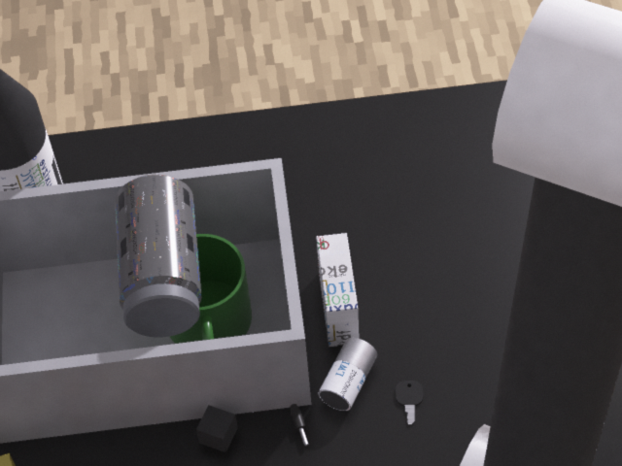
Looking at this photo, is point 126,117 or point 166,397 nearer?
point 166,397

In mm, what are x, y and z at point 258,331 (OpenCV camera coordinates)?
(-51, 95, 1369)

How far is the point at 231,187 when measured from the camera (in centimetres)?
135.2

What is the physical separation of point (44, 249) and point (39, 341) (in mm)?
92

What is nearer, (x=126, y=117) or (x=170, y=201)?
(x=170, y=201)

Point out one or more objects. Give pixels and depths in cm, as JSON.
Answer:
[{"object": "plug", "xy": [298, 421], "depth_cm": 130.3}, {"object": "battery", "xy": [348, 374], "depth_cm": 130.3}]

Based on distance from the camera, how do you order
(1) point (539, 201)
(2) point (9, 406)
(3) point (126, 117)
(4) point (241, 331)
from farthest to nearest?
1. (3) point (126, 117)
2. (4) point (241, 331)
3. (2) point (9, 406)
4. (1) point (539, 201)

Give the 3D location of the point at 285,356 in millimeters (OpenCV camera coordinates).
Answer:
(-23, 109, 1247)

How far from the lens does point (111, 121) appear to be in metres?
2.71

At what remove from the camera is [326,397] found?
1309 mm

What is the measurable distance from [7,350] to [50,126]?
139.5 cm

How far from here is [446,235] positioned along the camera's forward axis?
1.43m

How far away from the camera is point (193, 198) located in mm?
1358

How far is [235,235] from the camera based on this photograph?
1.42m

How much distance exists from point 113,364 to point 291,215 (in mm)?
302

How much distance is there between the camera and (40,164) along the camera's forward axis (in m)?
1.33

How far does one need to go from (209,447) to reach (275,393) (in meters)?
0.08

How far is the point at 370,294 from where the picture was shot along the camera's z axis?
1390 millimetres
